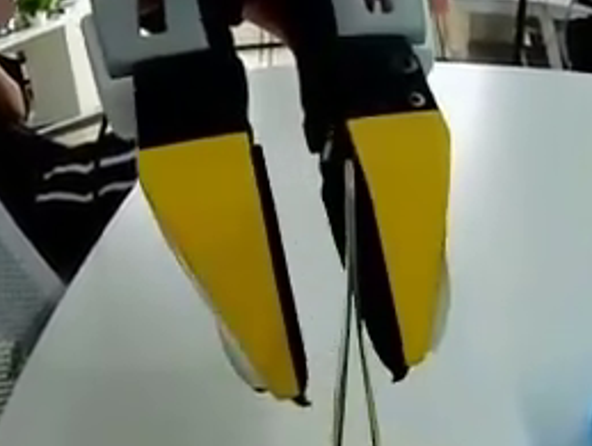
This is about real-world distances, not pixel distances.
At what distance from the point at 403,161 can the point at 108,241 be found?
25.8 cm

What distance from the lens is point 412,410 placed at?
0.17 metres

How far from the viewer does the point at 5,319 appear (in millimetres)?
227

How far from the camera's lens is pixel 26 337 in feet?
0.77

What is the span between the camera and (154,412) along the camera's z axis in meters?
0.18

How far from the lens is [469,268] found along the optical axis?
0.25 m

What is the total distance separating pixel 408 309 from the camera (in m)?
0.08

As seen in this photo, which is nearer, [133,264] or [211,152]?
[211,152]

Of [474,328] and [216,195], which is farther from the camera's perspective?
[474,328]

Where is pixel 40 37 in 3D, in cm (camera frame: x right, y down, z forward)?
(-172.6, -122.5, 271.8)

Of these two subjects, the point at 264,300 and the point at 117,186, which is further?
the point at 117,186

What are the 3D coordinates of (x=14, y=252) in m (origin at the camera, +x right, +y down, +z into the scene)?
(-0.161, 0.014, 0.242)

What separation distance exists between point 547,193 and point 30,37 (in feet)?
10.60

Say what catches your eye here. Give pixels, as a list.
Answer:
- tweezers (350, 289)

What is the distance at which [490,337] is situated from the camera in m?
0.20

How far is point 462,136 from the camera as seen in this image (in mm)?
407

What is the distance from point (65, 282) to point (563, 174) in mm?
367

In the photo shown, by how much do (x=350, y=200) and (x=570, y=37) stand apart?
2441 mm
